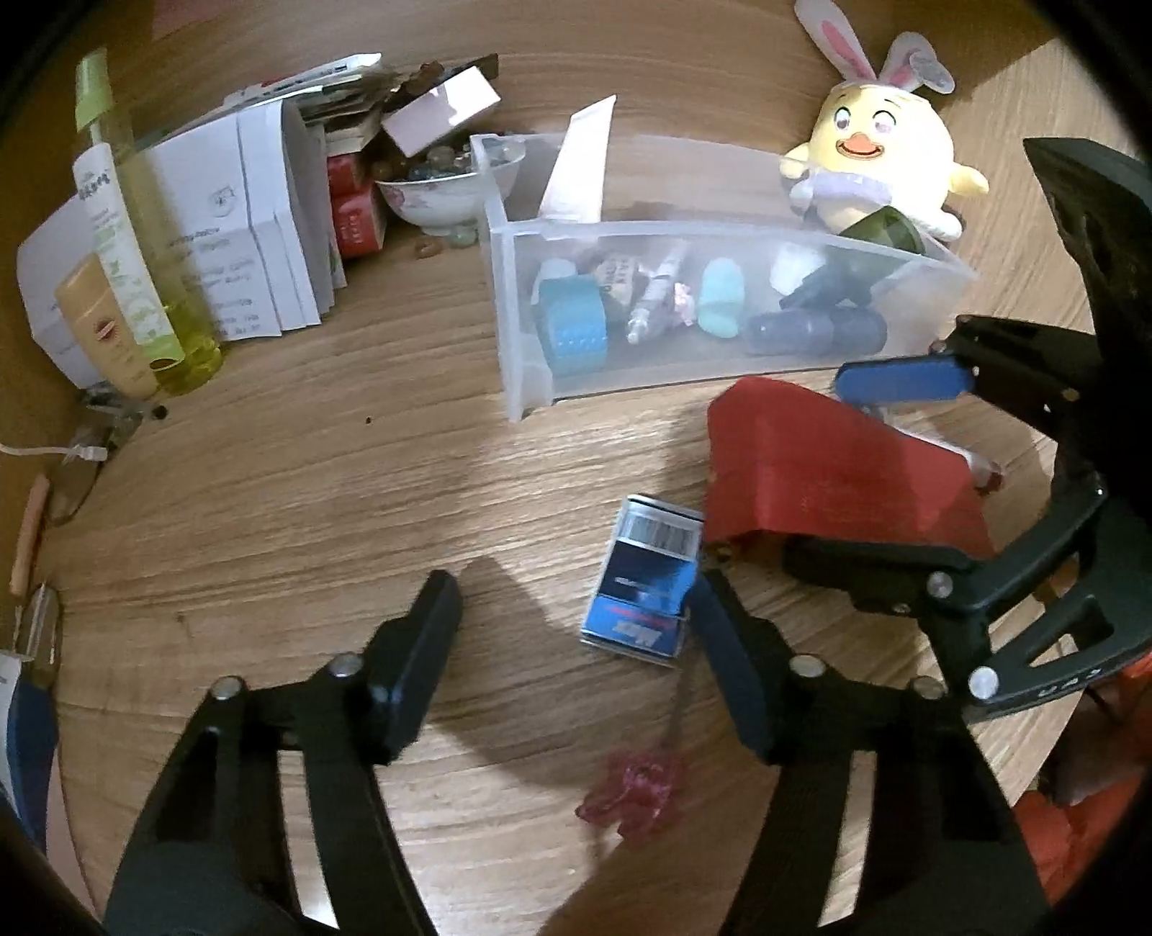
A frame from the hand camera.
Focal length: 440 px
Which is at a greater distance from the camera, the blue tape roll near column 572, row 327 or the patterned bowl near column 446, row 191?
Looks like the patterned bowl.
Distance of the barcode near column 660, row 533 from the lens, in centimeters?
Looks like 13.3 centimeters.
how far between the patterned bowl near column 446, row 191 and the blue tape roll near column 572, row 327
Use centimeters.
Estimated: 16.5 centimeters.
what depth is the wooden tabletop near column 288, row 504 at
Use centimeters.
It's roughly 14.2 centimeters from the lens.
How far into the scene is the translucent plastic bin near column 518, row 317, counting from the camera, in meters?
I'd estimate 0.132 meters.
